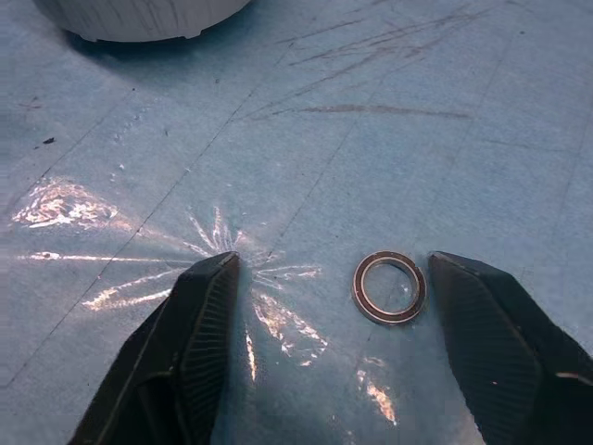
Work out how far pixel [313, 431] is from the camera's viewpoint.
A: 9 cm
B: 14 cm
A
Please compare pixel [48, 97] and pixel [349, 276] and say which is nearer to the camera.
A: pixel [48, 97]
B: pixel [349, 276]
B
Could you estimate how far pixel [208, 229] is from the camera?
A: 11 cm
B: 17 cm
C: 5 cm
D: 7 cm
A
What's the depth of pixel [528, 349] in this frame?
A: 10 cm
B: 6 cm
B
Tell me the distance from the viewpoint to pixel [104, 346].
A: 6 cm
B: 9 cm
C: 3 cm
B
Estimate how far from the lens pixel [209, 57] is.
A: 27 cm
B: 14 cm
B
